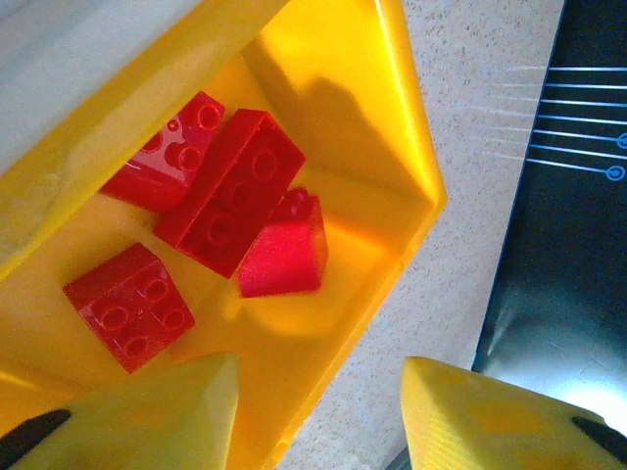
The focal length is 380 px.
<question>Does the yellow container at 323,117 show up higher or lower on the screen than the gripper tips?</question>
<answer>Higher.</answer>
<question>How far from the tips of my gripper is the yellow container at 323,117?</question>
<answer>About 10.7 centimetres.</answer>
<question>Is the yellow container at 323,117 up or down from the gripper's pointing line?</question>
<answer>Up.</answer>
